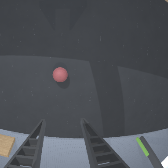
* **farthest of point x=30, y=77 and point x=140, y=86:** point x=140, y=86
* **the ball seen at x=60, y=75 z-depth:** 28 centimeters
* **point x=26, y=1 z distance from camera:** 22 centimeters
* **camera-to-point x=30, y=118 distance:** 35 centimeters
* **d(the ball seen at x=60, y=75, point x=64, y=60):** 5 centimeters
